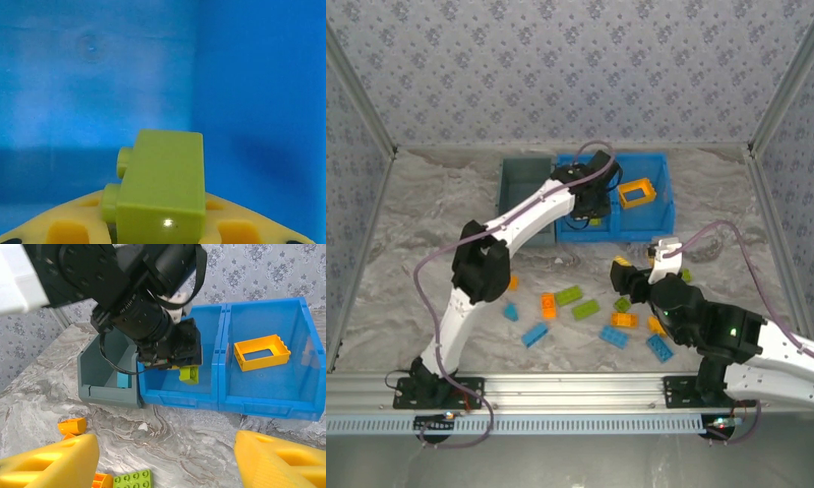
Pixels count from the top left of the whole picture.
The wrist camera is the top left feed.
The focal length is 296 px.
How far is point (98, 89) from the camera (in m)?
0.174
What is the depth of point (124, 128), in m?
0.179
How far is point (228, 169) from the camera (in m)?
0.136
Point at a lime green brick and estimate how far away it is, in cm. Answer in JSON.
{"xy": [164, 200], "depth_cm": 6.3}
